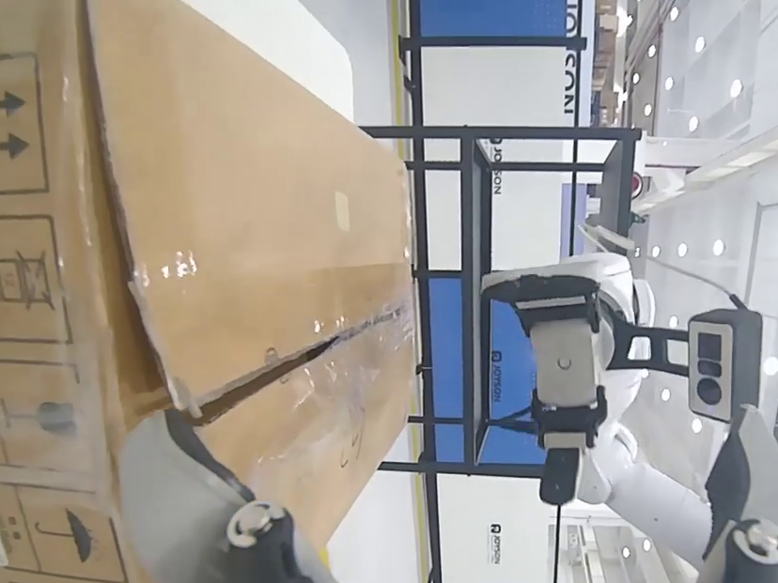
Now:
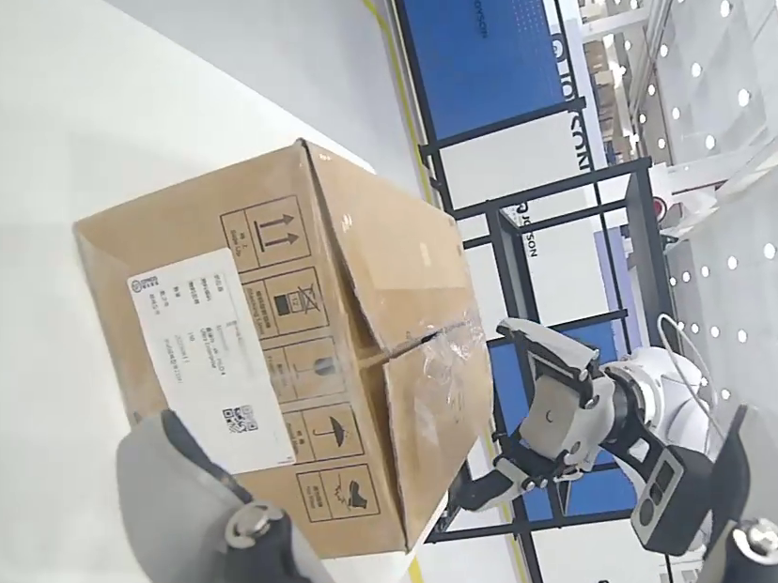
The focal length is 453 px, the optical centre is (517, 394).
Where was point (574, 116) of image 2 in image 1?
[570, 54]
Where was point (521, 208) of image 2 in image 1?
[496, 141]
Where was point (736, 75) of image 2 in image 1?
[735, 63]
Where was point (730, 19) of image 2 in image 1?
[745, 3]
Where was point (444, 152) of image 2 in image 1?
[426, 52]
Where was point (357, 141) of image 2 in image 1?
[330, 11]
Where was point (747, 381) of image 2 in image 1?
hidden
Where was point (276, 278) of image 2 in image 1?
moved
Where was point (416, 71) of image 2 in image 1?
out of view
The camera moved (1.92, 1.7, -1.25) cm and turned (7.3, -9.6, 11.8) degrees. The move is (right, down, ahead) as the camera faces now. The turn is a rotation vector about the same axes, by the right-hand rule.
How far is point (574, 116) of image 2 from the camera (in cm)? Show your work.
Same point in image 1: (570, 54)
Lens distortion: too large to triangulate
Depth by eye ≈ 290.0 cm
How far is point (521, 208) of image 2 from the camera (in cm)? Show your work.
Same point in image 1: (496, 141)
Lens distortion: small
With the camera's turn undone = (496, 141) rotated by (-7.3, 9.6, -11.8) degrees = (528, 214)
Shift in x = 528 - 521 = 7 px, too small to triangulate
Depth by eye ≈ 301.8 cm
